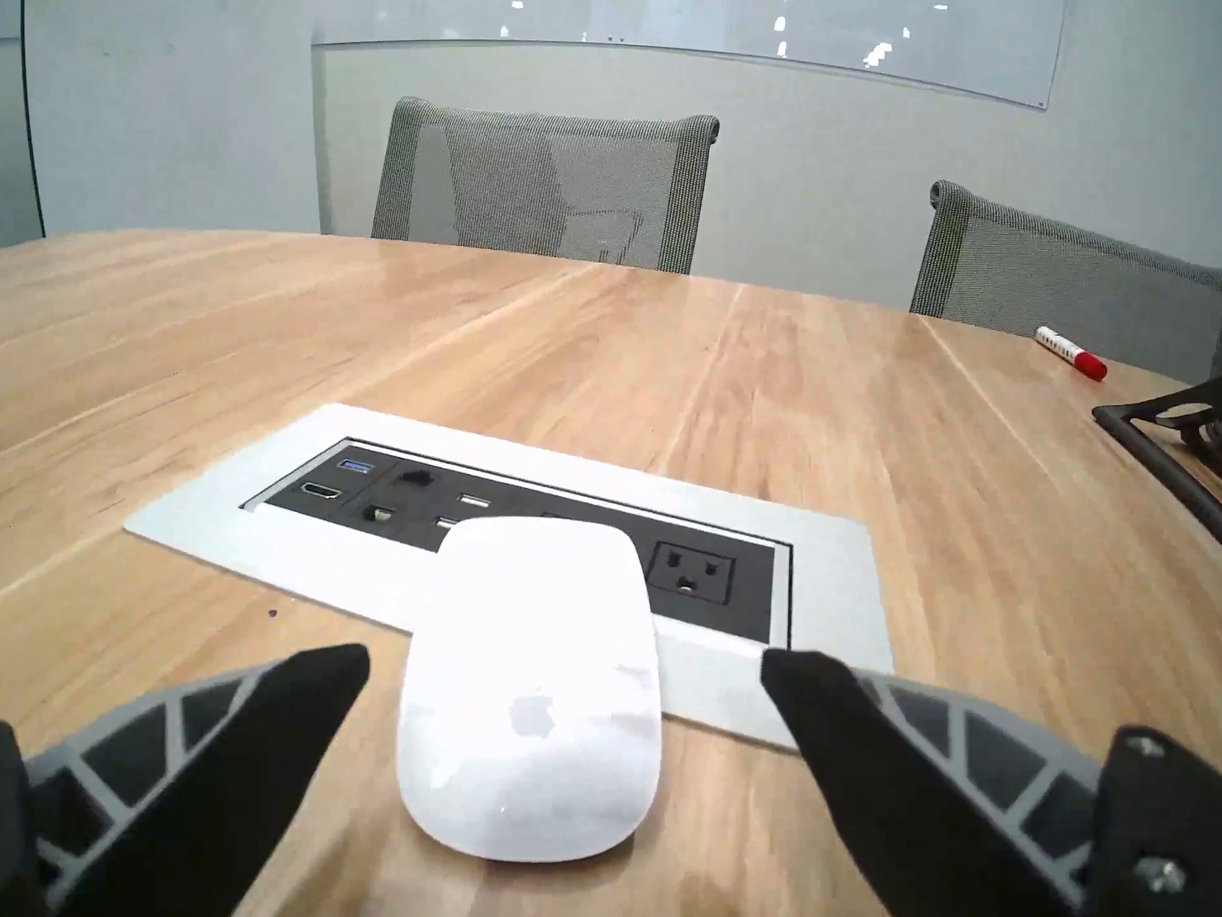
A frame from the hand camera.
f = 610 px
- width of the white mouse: 5.6 cm
